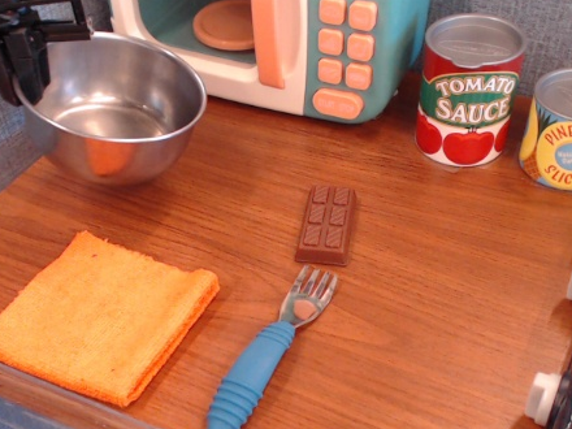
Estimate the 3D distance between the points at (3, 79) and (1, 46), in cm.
2.0
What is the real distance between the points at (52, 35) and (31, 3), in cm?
2.3
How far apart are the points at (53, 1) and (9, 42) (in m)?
0.04
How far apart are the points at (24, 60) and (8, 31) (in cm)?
1.8
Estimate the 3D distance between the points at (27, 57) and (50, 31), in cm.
2.0
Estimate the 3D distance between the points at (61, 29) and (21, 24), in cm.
2.3
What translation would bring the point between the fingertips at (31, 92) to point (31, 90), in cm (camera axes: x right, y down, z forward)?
0.6, 0.3, -1.7
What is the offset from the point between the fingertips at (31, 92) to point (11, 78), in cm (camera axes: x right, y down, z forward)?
-0.8, -0.5, -1.6
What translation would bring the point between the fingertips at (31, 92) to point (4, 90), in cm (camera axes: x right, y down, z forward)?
-1.1, 0.2, -1.6
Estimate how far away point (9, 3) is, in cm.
44.8
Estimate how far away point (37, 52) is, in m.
0.47
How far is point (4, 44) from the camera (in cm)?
47.4
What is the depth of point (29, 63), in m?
0.47
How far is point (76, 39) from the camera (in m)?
0.47
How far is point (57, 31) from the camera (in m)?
0.47
